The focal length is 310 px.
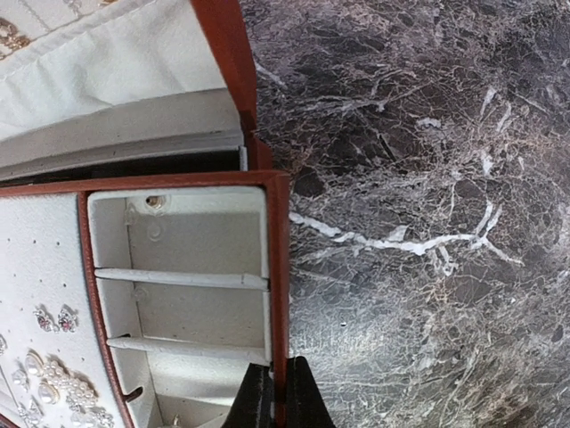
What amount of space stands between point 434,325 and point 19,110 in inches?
9.88

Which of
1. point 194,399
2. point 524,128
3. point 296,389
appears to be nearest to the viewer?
point 296,389

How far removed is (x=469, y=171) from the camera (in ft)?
0.521

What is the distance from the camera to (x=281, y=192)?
73mm

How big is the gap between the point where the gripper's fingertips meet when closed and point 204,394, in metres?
0.033

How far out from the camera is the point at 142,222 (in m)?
0.090

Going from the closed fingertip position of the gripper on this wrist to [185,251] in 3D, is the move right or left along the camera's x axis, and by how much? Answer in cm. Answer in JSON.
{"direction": "left", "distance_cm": 2.8}

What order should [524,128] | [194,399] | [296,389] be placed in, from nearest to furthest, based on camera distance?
[296,389]
[194,399]
[524,128]

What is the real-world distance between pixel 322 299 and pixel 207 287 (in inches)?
4.05

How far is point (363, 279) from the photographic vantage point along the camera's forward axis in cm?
17.1

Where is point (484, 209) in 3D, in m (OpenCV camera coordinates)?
(0.130, -0.003, 0.161)

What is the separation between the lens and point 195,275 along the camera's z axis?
0.262 feet

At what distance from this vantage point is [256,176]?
0.232ft

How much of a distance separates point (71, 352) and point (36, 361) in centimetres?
3.1

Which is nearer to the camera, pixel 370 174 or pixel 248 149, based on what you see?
pixel 248 149

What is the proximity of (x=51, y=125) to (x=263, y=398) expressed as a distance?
14.1 cm

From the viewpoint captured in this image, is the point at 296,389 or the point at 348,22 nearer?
the point at 296,389

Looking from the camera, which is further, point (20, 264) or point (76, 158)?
point (76, 158)

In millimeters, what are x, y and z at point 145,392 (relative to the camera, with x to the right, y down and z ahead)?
(-51, 70, 98)

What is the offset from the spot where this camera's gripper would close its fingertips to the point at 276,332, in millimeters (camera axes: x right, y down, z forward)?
(0, -21, -17)

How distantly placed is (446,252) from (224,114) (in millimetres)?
149

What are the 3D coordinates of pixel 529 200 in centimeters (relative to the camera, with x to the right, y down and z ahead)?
(17.1, -1.0, 15.7)

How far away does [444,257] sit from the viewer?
16.6 cm

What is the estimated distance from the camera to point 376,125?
16.0cm

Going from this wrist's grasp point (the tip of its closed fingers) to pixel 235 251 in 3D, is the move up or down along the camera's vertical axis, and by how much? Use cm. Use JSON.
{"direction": "up", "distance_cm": 4.1}

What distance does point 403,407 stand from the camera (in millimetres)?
181

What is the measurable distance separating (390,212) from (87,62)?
0.160 m
